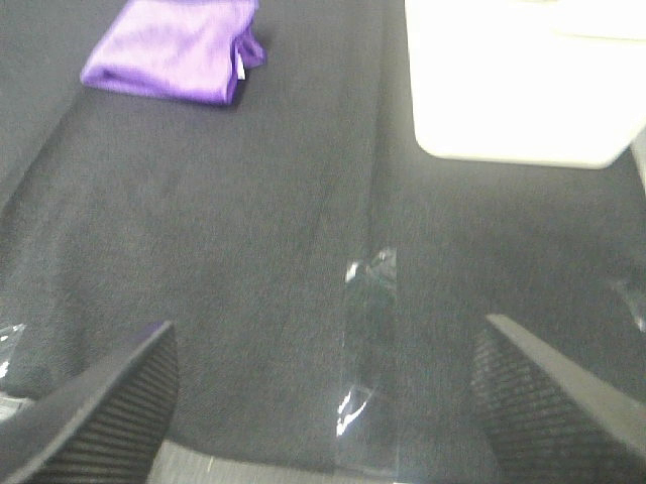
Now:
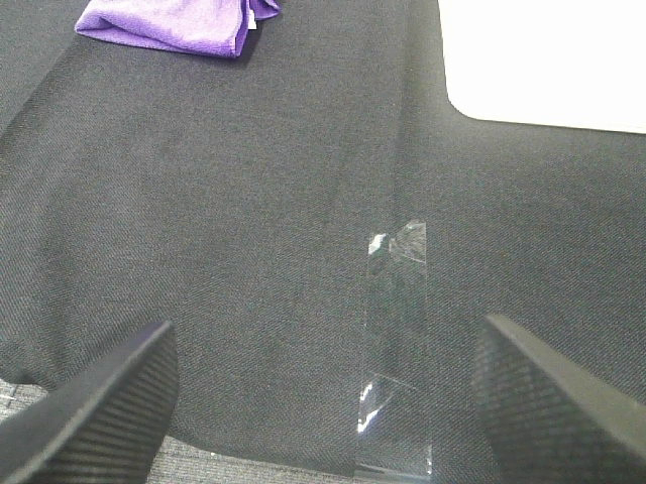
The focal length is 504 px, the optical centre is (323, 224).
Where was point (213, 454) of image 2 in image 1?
[211, 460]
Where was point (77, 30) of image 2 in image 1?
[83, 82]
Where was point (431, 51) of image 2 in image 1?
[401, 94]
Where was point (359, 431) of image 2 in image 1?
[339, 434]
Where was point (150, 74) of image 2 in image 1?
[151, 120]
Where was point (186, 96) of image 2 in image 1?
[183, 140]
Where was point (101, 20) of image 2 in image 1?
[105, 73]
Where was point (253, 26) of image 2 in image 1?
[242, 76]
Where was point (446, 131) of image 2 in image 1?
[414, 168]
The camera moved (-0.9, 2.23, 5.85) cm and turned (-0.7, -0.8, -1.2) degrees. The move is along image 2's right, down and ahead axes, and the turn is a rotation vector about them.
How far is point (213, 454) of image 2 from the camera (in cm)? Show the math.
Match in image 1: (211, 460)
Lens distortion: small
Corrected for the turn = (211, 460) rotated by (0.7, 0.8, 1.2) degrees = (214, 450)
Shift in y = 450 - 454 = -4 px, too small to triangulate
Estimated depth ~ 30.7 cm
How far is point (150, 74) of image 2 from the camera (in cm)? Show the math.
Match in image 1: (151, 120)
Lens distortion: small
Corrected for the turn = (151, 120) rotated by (0.7, 0.8, 1.2) degrees = (161, 111)
Shift in y = 111 - 74 = 37 px
Pixels from centre = 111 - 224 = -113 px
Depth = (focal length * move down - pixels from centre * move ahead) / shift = (504 * 2.23 - (-113) * 5.85) / 37 = (1123.92 - (-661.05)) / 37 = 1784.97 / 37 = 48.2 cm
